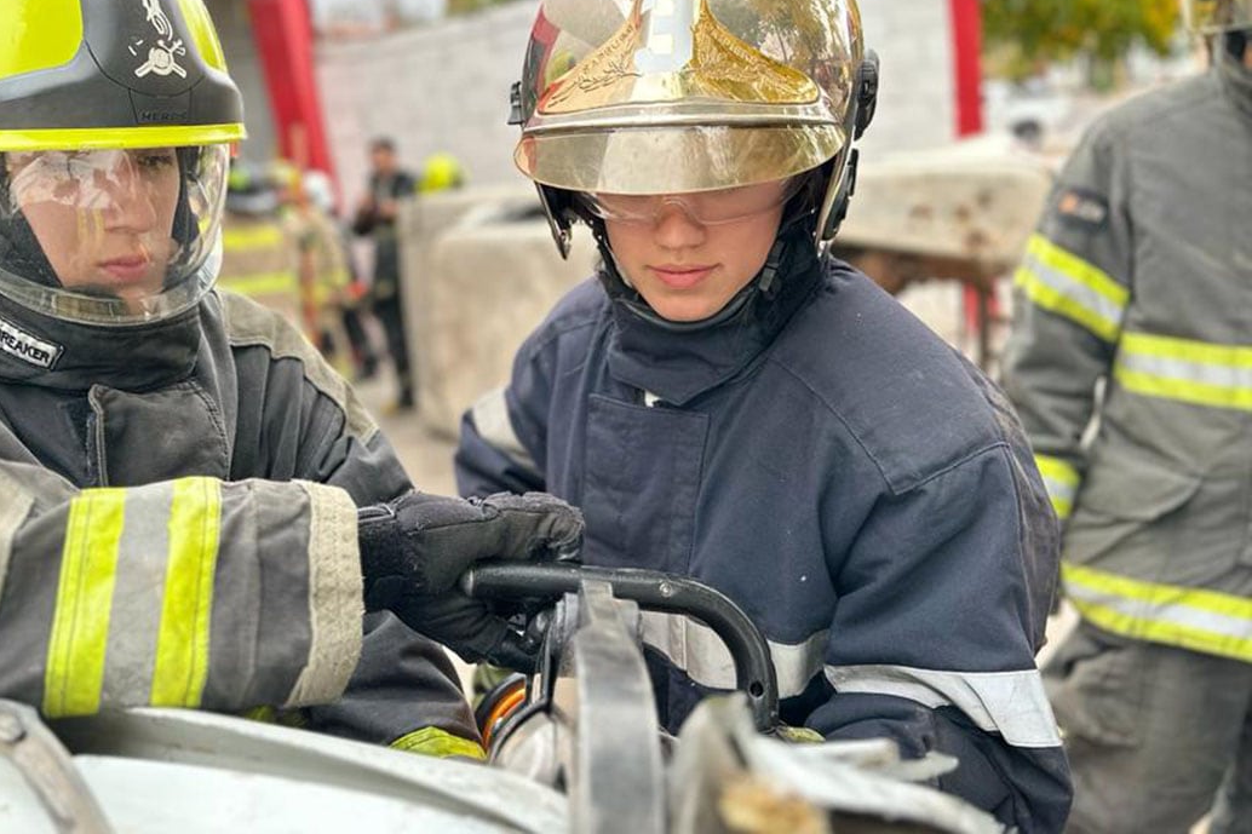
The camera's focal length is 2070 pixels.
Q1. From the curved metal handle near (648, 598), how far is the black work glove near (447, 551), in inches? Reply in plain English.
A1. The 3D distance between the curved metal handle near (648, 598) and the black work glove near (447, 551) comes to 5.7 inches.

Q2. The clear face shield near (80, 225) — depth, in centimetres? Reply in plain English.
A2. The estimated depth of the clear face shield near (80, 225) from the camera is 157.0 centimetres.

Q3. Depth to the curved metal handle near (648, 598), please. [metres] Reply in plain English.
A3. The depth of the curved metal handle near (648, 598) is 1.450 metres.

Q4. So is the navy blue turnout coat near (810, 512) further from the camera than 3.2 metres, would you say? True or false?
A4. False.

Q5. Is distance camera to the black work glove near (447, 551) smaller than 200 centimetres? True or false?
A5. True.

